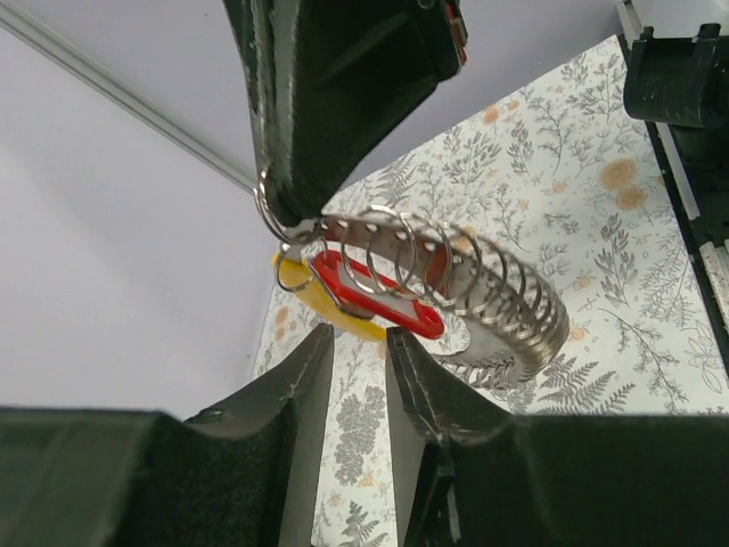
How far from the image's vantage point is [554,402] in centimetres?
43.2

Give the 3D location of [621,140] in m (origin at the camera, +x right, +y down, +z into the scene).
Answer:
(0.298, -0.163, 0.514)

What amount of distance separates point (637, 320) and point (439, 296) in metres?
0.374

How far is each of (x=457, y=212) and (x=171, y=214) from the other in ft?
1.770

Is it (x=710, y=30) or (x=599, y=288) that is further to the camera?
(x=599, y=288)

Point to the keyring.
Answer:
(492, 299)

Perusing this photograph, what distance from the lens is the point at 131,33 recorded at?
729mm

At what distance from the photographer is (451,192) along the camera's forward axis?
2.235 feet

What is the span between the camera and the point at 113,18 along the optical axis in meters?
0.712

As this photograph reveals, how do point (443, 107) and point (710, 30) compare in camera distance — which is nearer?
point (710, 30)

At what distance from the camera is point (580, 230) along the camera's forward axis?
498mm

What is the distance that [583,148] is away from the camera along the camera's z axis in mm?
546

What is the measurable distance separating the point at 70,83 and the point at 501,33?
730 millimetres

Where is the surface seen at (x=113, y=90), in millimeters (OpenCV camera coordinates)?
(-466, -346, 803)

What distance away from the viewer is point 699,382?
0.359 meters

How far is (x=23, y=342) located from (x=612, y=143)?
0.818 m

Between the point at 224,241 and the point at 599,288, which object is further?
the point at 224,241

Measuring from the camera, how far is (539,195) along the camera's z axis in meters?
0.562
